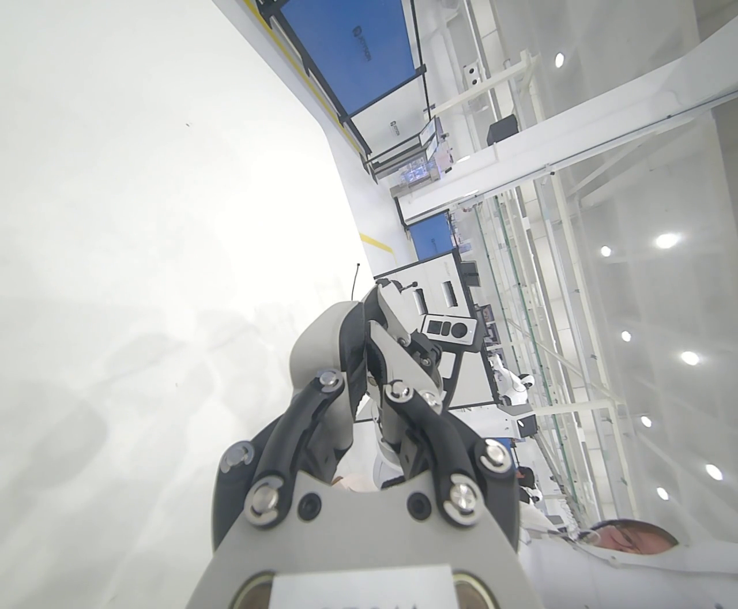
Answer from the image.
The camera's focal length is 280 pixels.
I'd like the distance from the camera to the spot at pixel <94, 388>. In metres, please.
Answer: 0.135 m
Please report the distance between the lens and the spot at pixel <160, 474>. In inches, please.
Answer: 5.9 in
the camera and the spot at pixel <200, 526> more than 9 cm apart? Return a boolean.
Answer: true
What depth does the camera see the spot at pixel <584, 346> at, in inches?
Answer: 157.4 in
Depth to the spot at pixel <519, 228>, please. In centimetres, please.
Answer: 433.2 cm
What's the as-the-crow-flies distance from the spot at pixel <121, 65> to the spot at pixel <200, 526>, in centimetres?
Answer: 33.6 cm
